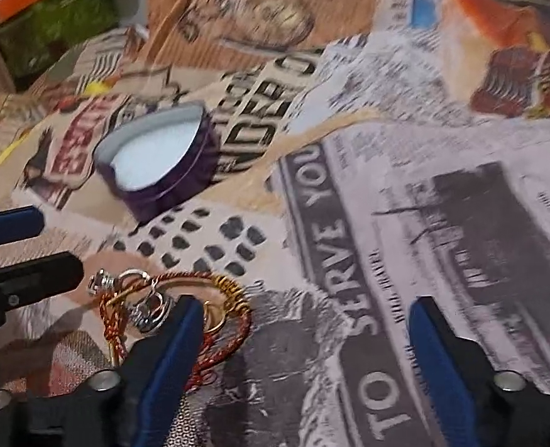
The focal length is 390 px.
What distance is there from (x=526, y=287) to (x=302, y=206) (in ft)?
0.41

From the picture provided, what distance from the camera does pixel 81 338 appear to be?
16.0 centimetres

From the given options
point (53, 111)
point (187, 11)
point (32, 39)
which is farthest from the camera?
point (32, 39)

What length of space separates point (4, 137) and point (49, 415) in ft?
3.12

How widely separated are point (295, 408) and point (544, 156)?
231 mm

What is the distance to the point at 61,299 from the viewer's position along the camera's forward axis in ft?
0.59

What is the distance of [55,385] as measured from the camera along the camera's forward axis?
13.7 cm

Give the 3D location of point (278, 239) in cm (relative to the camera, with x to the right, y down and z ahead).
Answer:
(0.2, 0.8, 19.2)

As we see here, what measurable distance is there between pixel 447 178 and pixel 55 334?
0.752 feet

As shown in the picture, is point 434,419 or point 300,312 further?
point 300,312

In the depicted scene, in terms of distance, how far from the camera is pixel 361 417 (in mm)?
125

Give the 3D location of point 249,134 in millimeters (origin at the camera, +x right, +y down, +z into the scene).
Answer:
(-21, -72, 310)

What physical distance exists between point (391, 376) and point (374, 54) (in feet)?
1.10

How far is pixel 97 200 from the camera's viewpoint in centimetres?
30.5

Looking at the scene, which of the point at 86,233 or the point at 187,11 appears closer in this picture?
the point at 86,233

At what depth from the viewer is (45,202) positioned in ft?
1.02

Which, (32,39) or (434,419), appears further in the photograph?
(32,39)

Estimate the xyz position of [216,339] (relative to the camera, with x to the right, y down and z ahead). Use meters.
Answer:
(-0.025, 0.048, 0.156)

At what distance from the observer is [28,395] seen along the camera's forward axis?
134mm

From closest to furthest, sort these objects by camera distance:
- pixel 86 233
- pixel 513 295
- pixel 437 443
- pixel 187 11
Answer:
1. pixel 437 443
2. pixel 513 295
3. pixel 86 233
4. pixel 187 11

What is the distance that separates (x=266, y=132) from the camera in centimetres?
30.4

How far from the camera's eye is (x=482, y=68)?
35.1 centimetres

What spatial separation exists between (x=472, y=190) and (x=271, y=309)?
13.8cm
